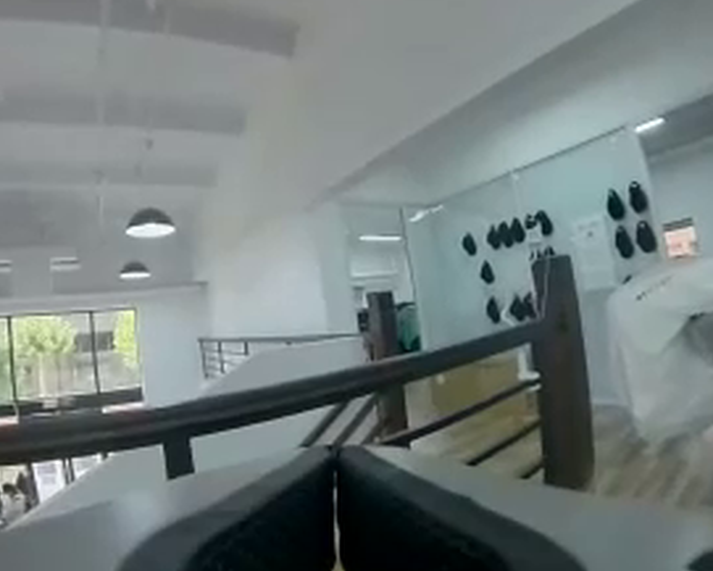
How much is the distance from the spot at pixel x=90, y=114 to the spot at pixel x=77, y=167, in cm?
about 127.2 cm
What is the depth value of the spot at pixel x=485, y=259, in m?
about 4.139 m
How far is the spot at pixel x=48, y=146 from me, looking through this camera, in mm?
about 3765 mm
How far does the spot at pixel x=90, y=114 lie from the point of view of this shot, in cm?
about 348.9 cm
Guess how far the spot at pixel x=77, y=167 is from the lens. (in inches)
about 173.0 in
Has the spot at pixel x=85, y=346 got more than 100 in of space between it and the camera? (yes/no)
yes
